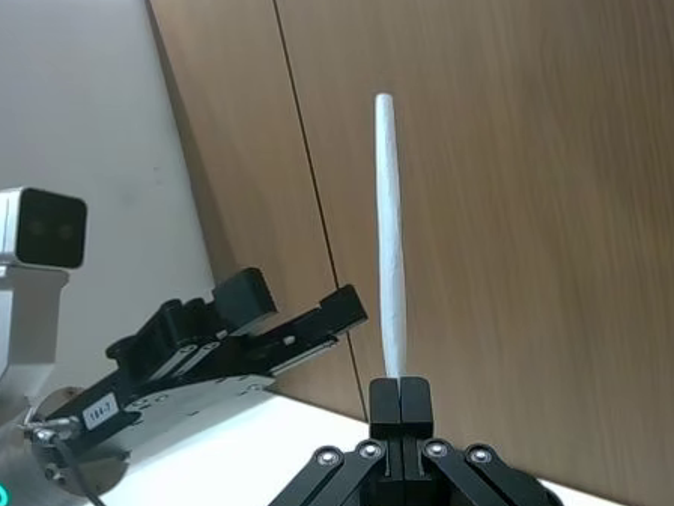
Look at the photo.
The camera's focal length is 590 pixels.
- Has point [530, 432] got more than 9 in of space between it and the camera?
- yes
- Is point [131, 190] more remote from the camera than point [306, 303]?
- yes
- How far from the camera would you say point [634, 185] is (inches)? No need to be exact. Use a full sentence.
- From where the picture was taken, point [634, 185] is about 15 in away.
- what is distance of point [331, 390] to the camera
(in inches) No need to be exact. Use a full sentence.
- As far as I can tell, point [331, 390] is 31 in from the camera.
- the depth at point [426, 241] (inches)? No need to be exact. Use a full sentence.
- Looking through the camera, point [426, 241] is about 23 in away.
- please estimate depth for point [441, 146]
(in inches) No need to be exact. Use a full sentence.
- From where the picture was taken, point [441, 146] is about 21 in away.
